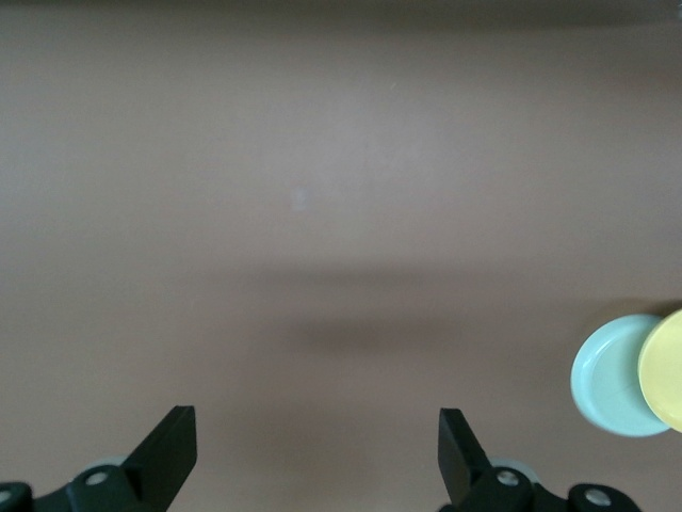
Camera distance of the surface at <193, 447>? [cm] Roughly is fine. That's 15 centimeters.
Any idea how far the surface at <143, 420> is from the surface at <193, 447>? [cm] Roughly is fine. Around 56 centimeters.
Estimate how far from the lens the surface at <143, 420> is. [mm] Around 625 millimeters.
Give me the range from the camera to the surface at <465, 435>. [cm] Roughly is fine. Around 13 centimeters.
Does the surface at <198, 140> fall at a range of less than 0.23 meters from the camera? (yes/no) No
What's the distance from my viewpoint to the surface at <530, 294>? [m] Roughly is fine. Looks like 0.58 meters.
